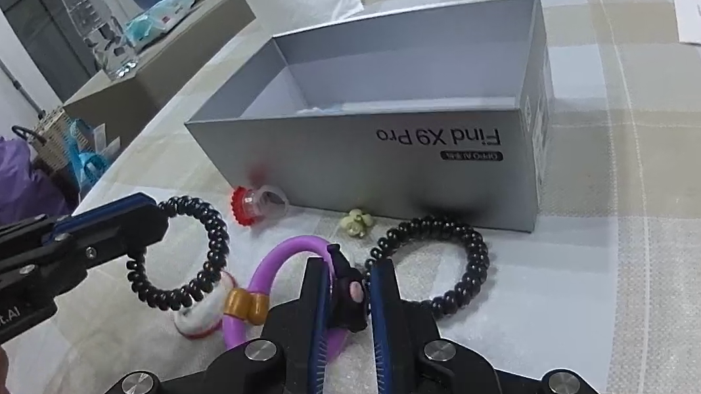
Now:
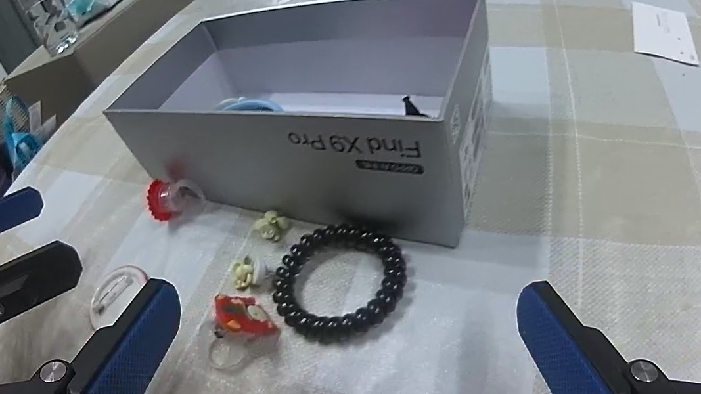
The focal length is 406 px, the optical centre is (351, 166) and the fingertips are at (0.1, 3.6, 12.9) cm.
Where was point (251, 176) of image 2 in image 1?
[335, 177]
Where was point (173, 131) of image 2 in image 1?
[256, 138]
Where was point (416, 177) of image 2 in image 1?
[496, 164]
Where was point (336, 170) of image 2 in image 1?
[418, 165]
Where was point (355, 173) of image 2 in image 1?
[439, 164]
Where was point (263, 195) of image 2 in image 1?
[347, 194]
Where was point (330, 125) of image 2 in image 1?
[416, 120]
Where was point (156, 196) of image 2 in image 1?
[240, 202]
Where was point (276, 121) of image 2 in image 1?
[363, 120]
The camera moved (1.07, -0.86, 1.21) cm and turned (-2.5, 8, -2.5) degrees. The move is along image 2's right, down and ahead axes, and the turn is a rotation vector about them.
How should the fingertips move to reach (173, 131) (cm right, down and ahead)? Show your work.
Same point in image 1: (256, 138)
Lens distortion: too large to triangulate
Depth by eye ≈ 17.2 cm
Right of the camera ≈ -8.1 cm
Down from the camera ≈ -1.6 cm
Offset = (right, down, depth) - fingertips = (-8.1, -1.6, 17.2) - (0.1, 3.6, 12.9) = (-8.2, -5.2, 4.3) cm
Between the fingers? no
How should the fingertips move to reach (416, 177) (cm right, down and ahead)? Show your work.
Same point in image 1: (496, 164)
Lens distortion: small
With the camera's turn undone = (496, 164) rotated by (2.5, -8, 2.5) degrees = (435, 152)
Parallax in y = 152 - 177 = -25 px
Pixels from centre = 152 - 166 = -14 px
Depth = (focal length × move down - pixels from centre × move ahead) / parallax = (406 × (-0.86) - (-14) × 1.21) / (-25) = (-349.16 - (-16.94)) / (-25) = -332.22 / (-25) = 13.3 cm
Right of the camera = (x - centre x) × depth / focal length = (416 - 351) × 13.3 / 406 = 2.1 cm
Down from the camera = (y - centre y) × depth / focal length = (177 - 166) × 13.3 / 406 = 0.4 cm
Offset = (right, down, depth) - fingertips = (2.1, 0.4, 13.3) - (0.1, 3.6, 12.9) = (2.0, -3.2, 0.4) cm
Between the fingers? no
